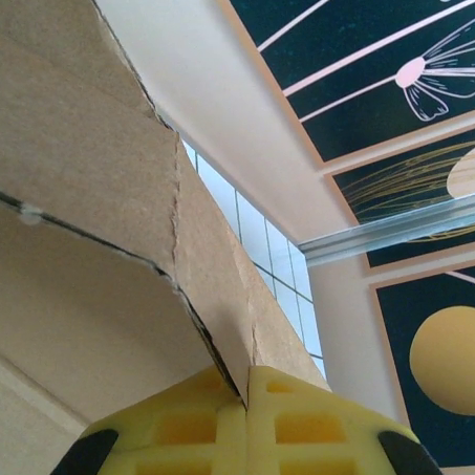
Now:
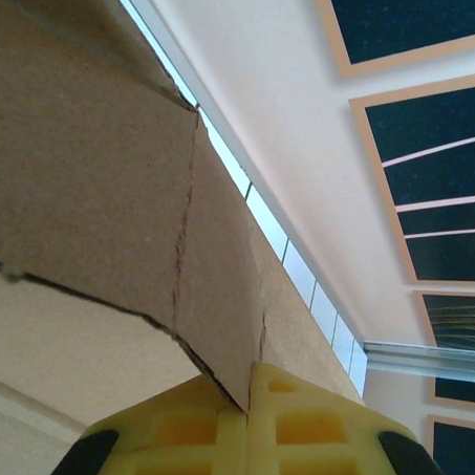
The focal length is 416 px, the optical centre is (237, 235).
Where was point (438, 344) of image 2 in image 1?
[360, 221]
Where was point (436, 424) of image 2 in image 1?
[378, 289]
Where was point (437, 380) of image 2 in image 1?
[368, 253]
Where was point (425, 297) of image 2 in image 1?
[335, 178]
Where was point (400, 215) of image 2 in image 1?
[289, 99]
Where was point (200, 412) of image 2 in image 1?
on the gripper
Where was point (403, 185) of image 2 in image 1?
[283, 65]
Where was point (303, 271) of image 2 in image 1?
[222, 185]
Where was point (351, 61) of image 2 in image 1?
out of view
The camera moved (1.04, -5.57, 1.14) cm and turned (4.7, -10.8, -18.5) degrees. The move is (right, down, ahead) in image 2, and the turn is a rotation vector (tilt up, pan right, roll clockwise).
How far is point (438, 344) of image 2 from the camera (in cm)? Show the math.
Same point in image 1: (360, 221)
Lens distortion: small
With the camera's turn undone = (360, 221) rotated by (-4.7, 10.8, 18.5) degrees = (443, 311)
Shift in y = 311 - 344 = -33 px
Pixels from centre = 311 - 235 = 76 px
Depth = (focal length × move down - pixels from centre × move ahead) / shift = (416 × (-5.57) - 76 × 1.14) / (-33) = (-2317.12 - 86.64) / (-33) = -2403.76 / (-33) = 72.8 cm
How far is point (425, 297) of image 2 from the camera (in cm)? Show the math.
Same point in image 1: (335, 178)
Lens distortion: small
With the camera's turn undone = (335, 178) rotated by (-4.7, 10.8, 18.5) degrees = (429, 258)
Shift in y = 258 - 297 = -39 px
Pixels from centre = 258 - 235 = 23 px
Depth = (focal length × move down - pixels from centre × move ahead) / shift = (416 × (-5.57) - 23 × 1.14) / (-39) = (-2317.12 - 26.22) / (-39) = -2343.34 / (-39) = 60.1 cm
